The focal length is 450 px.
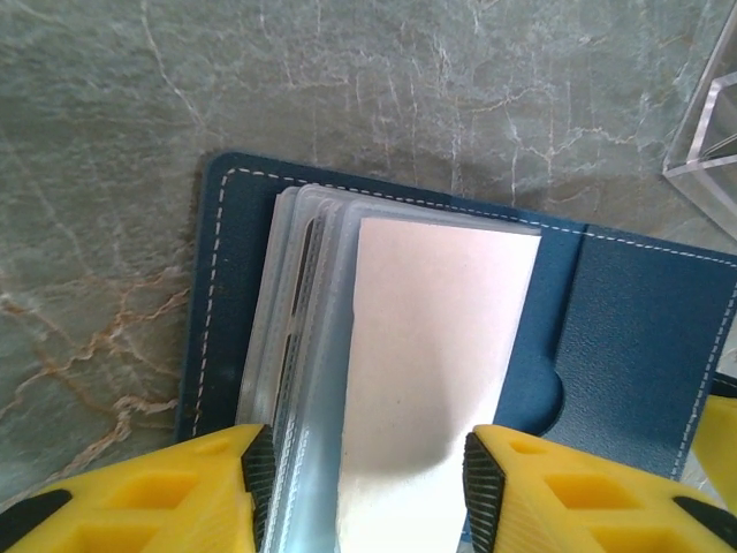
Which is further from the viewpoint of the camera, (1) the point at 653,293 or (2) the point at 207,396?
(1) the point at 653,293

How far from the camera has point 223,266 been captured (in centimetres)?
8.9

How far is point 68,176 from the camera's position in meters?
0.07

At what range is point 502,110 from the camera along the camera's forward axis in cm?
11.5

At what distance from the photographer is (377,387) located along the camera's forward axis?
9.2 centimetres

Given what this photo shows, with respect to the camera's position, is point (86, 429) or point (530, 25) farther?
point (530, 25)

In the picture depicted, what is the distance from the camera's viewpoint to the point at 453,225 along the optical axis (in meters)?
0.09

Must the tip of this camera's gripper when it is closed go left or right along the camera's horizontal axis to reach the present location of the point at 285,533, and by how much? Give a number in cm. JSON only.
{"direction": "left", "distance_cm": 1.9}

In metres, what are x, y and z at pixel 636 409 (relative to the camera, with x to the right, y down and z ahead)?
(0.082, 0.040, 0.135)

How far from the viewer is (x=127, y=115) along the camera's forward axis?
0.07m

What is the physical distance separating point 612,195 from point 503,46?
0.223 feet

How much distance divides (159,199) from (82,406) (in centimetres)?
4.2

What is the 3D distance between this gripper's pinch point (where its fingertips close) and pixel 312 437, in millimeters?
12

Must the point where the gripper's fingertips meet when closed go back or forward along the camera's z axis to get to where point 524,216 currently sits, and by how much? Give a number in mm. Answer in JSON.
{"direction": "forward", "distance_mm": 22}

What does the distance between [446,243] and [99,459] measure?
0.08 metres

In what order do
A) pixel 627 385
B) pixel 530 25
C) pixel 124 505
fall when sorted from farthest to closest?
pixel 627 385, pixel 530 25, pixel 124 505

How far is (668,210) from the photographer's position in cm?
16.8

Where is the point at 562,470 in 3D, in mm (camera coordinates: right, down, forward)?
(31, 30, 70)

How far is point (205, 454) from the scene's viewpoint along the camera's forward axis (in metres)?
0.08

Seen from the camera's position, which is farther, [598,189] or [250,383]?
[598,189]

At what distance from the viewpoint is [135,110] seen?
7.6 centimetres

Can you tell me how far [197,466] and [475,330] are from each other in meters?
0.06

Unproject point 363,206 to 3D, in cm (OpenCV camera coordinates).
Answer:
(0.0, -1.3, 8.5)

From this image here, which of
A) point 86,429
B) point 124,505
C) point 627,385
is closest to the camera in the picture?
point 124,505

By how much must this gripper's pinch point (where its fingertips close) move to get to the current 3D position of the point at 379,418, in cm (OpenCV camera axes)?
(0.2, -0.5, 0.1)

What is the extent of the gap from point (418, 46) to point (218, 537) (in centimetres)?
9.9
